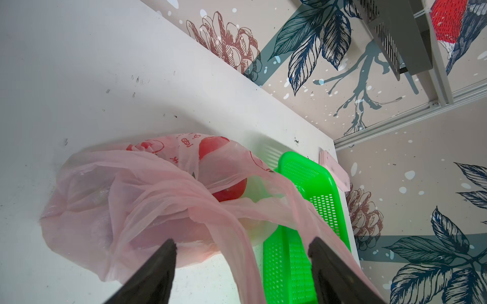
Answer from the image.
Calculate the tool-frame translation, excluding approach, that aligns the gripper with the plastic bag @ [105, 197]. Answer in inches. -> left 7in, down 3in
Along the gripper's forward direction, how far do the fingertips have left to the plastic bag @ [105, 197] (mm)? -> 118mm
